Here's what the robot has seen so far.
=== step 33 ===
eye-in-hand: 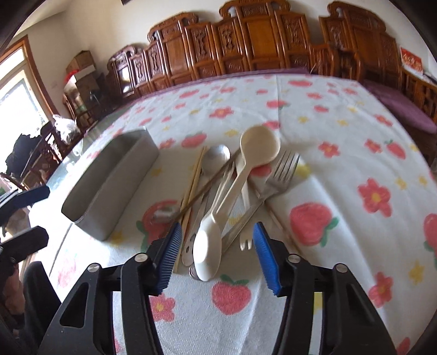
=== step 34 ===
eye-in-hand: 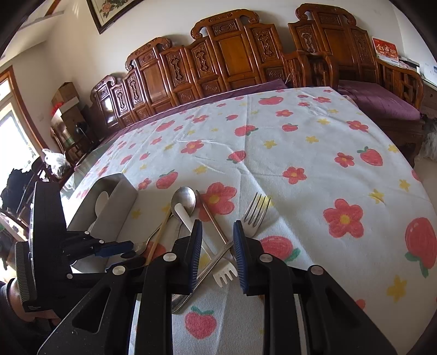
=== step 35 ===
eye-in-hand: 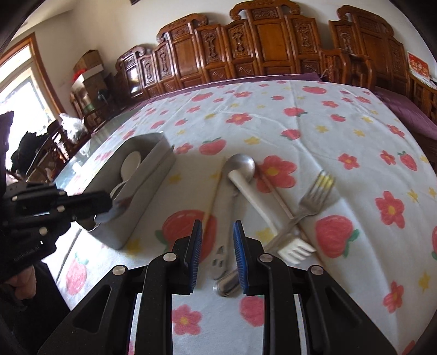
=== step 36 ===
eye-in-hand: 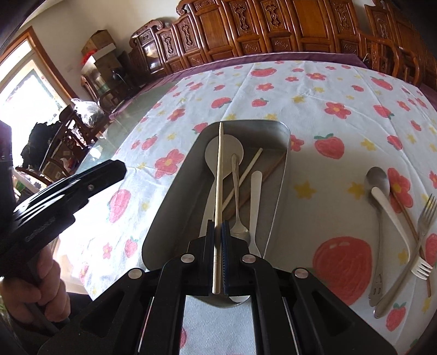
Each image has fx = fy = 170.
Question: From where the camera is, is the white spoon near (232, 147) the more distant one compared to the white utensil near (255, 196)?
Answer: yes

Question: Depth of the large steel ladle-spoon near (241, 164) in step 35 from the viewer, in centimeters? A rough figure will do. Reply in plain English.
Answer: 22cm.

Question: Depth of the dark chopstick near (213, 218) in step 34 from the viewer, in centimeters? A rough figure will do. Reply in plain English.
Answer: About 22cm.

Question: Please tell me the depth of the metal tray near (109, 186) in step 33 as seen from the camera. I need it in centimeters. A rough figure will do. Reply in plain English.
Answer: Maybe 20cm.

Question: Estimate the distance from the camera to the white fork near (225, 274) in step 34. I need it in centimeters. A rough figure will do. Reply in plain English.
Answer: Approximately 16cm.

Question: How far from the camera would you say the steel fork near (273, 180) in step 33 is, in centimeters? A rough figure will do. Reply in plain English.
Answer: The depth is 19cm.

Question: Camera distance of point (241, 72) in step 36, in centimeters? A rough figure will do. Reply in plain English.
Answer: It's roughly 45cm from the lens.

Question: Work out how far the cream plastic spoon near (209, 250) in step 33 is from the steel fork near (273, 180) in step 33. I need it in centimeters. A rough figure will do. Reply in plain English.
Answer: 11cm or so.

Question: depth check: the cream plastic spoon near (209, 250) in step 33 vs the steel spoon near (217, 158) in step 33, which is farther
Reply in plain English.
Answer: The steel spoon lies farther out.

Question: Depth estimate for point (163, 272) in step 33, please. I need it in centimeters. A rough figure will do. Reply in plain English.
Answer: I'd estimate 7cm.

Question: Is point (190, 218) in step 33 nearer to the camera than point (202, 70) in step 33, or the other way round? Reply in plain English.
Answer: Point (190, 218) in step 33 is closer to the camera.

